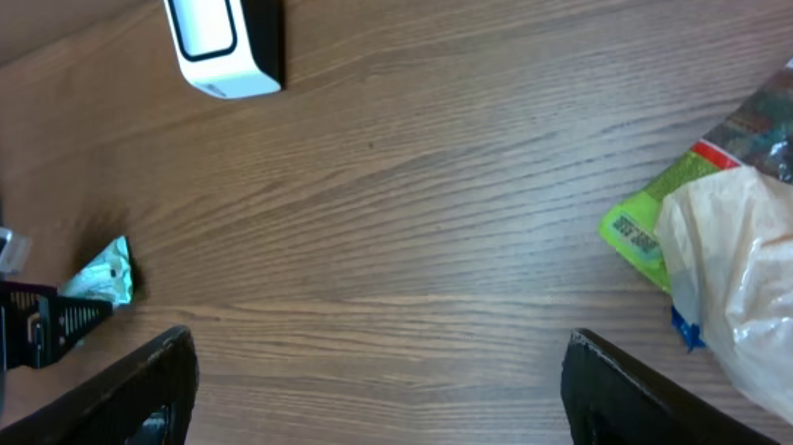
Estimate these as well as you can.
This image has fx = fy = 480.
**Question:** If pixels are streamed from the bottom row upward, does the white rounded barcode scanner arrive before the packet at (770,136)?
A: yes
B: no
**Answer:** B

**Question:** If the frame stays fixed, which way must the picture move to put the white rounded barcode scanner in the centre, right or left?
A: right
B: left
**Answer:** A

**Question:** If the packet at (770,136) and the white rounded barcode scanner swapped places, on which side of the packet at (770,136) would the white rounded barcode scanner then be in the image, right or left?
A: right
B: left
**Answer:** A

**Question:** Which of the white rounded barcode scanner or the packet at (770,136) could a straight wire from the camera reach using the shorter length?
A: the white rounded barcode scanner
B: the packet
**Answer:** B

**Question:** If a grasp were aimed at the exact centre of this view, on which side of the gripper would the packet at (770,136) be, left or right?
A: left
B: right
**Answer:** B

